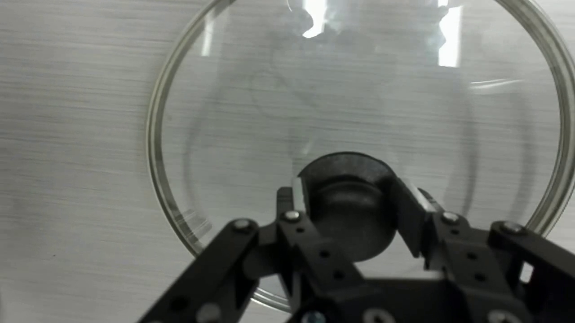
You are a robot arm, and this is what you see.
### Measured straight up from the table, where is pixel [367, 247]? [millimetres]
102 mm

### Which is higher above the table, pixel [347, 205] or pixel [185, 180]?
pixel [347, 205]

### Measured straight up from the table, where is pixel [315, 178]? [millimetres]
85 mm

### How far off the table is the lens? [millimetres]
238 mm

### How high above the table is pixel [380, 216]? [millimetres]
99 mm

